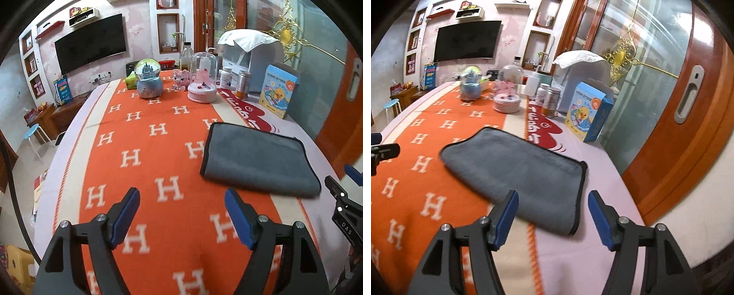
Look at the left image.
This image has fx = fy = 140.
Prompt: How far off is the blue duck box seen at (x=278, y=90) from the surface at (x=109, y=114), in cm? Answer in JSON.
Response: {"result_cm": 61.1}

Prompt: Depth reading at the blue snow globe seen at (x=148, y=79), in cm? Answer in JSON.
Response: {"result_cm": 44.6}

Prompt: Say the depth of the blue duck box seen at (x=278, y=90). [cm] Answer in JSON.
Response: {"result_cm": 37.2}

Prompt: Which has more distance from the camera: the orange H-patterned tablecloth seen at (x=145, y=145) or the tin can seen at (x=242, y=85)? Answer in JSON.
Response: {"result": "tin can"}

